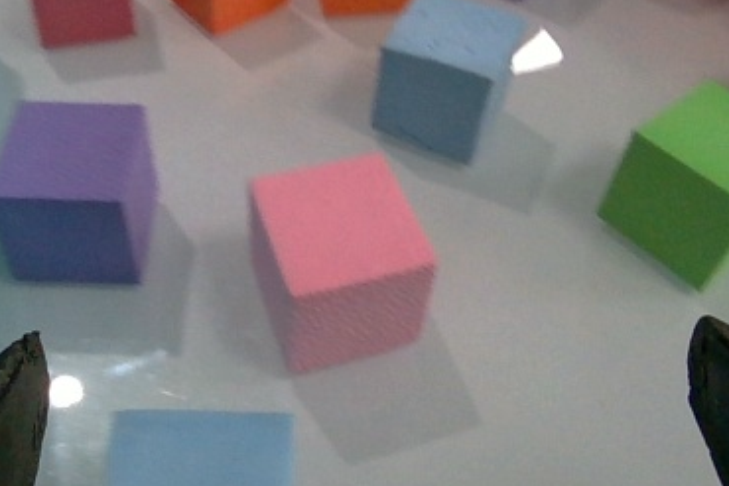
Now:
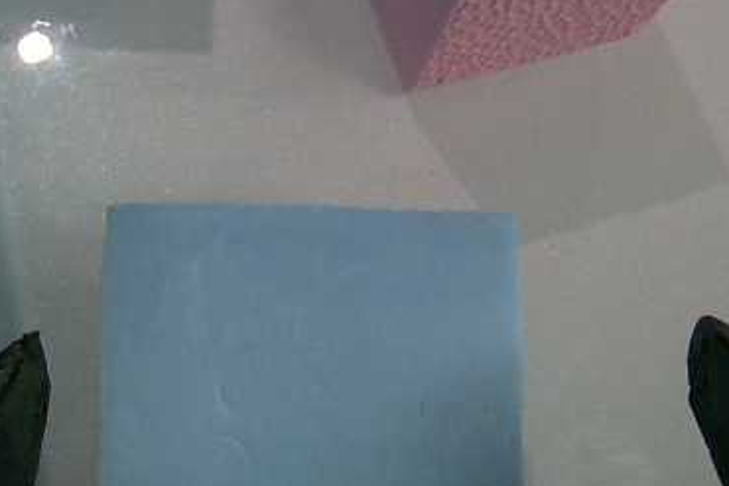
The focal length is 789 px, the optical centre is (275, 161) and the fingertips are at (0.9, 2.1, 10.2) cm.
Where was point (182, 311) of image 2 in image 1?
[135, 458]
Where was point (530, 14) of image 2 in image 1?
[339, 329]
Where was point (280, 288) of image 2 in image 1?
[180, 450]
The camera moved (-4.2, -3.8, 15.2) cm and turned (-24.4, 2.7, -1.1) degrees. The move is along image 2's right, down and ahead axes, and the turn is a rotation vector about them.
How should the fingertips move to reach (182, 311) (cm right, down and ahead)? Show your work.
In image 1: (135, 458)
Lens distortion: small
Without the rotation = (135, 458) rotated by (24.4, -2.7, 1.1) degrees = (103, 107)
Parallax in y = 107 − 311 = -204 px
Pixels from centre = 107 − 161 = -54 px
Depth = (focal length × move down − pixels from centre × move ahead) / parallax = (789 × (-3.8) − (-54) × 15.2) / (-204) = (-2998.2 − (-820.8)) / (-204) = -2177.4 / (-204) = 10.7 cm
Right of the camera = (x − centre x) × depth / focal length = (182 − 275) × 10.7 / 789 = -1.3 cm
Down from the camera = (y − centre y) × depth / focal length = (311 − 161) × 10.7 / 789 = 2.0 cm
From the fingertips = (right, down, depth) − fingertips = (-1.3, 2.0, 10.7) − (0.9, 2.1, 10.2) = (-2.2, -0.1, 0.5) cm
Between the fingers? maybe
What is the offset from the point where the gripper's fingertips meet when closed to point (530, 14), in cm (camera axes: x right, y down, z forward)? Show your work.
In image 1: (339, 329)
Lens distortion: small
Without the rotation = (339, 329) rotated by (24.4, -2.7, 1.1) degrees = (301, -11)
Parallax in x = 301 − 530 = -229 px
Pixels from centre = 301 − 275 = 26 px
Depth = (focal length × move right − pixels from centre × move ahead) / parallax = (789 × (-4.2) − 26 × 15.2) / (-229) = (-3313.8 − 395.2) / (-229) = -3709 / (-229) = 16.2 cm
Right of the camera = (x − centre x) × depth / focal length = (530 − 275) × 16.2 / 789 = 5.2 cm
Down from the camera = (y − centre y) × depth / focal length = (14 − 161) × 16.2 / 789 = -3.0 cm
From the fingertips = (right, down, depth) − fingertips = (5.2, -3.0, 16.2) − (0.9, 2.1, 10.2) = (4.3, -5.1, 6.0) cm
Between the fingers? no
